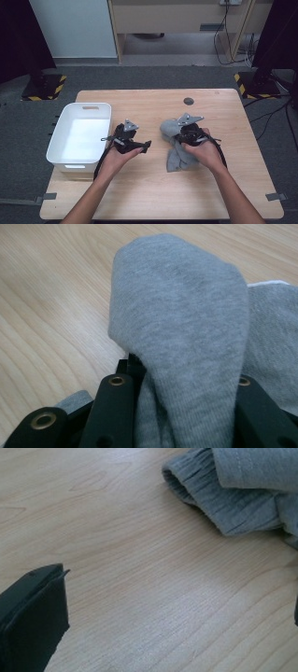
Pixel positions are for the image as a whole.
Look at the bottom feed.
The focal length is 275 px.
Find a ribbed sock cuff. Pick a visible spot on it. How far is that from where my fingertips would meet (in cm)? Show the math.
Where the fingertips would meet: pixel (176, 578), depth ≈ 11.4 cm
Ribbed sock cuff: pixel (214, 491), depth ≈ 19.9 cm
Forward = object depth - fingertip depth = 19.9 - 11.4 = 8.5 cm
Right of the fingertips ≈ 3.4 cm
Down from the fingertips ≈ -5.7 cm
Total distance = √(forward² + right² + down²) = √(8.5² + 3.4² + (-5.7)²) = 10.8 cm
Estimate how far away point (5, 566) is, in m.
0.183
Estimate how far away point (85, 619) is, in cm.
16.7
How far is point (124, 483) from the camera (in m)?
0.232
